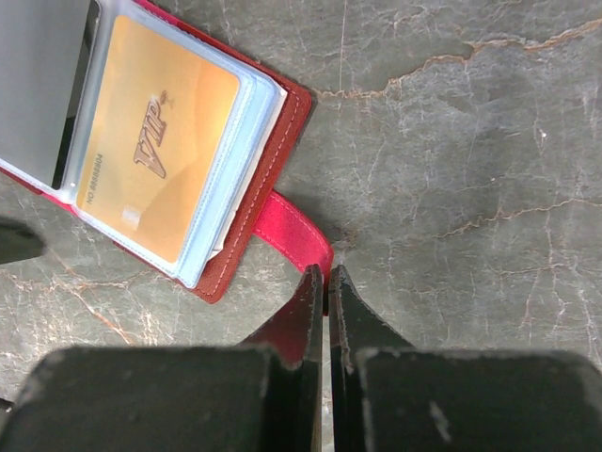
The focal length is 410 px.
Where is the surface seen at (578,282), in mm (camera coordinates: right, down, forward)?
(102, 20, 141)

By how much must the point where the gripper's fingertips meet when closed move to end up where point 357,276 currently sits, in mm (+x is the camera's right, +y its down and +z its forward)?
(14, 4, 18)

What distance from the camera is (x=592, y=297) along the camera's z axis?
140mm

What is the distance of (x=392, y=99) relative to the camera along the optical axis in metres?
0.143

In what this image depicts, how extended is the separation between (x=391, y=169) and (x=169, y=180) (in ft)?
0.289

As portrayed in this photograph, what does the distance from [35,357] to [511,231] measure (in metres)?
0.266

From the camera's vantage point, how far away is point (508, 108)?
0.132 m

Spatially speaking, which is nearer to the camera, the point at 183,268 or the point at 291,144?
the point at 291,144

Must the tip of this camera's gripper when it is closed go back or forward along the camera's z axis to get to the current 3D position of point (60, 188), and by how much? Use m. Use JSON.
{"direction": "forward", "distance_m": 0.039}

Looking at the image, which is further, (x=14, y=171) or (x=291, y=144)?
(x=14, y=171)

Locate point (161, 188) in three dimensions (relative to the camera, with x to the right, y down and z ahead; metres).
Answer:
(-0.056, -0.015, 0.170)

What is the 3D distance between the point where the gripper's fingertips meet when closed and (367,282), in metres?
0.026

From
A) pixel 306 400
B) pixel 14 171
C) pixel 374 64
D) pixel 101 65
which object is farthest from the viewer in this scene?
pixel 14 171

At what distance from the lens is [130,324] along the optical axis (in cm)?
21.7

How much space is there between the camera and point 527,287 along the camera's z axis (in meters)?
0.147

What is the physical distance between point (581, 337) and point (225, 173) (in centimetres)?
15.0

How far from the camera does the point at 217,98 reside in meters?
0.150

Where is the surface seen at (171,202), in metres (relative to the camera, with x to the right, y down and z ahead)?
(-0.052, -0.009, 0.170)

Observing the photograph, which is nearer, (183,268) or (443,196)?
(443,196)

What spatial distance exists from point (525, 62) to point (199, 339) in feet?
0.597

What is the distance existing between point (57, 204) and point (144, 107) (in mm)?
82

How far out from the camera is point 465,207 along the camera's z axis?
0.146 meters

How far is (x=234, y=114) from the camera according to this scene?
0.489ft

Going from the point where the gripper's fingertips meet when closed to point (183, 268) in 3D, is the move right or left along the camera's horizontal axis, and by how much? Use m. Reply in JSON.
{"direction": "left", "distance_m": 0.060}

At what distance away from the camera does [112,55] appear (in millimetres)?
159

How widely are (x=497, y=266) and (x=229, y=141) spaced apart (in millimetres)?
111

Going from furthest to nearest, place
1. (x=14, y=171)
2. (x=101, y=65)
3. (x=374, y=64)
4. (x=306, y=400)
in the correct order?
(x=14, y=171)
(x=101, y=65)
(x=374, y=64)
(x=306, y=400)
